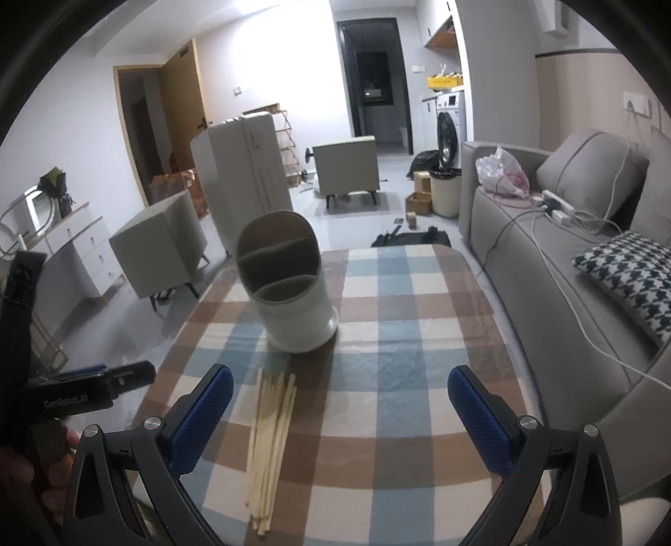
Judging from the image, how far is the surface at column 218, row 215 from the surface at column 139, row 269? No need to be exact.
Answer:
~48 centimetres
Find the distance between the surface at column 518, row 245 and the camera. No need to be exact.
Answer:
~62 centimetres
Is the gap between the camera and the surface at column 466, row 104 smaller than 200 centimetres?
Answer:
yes
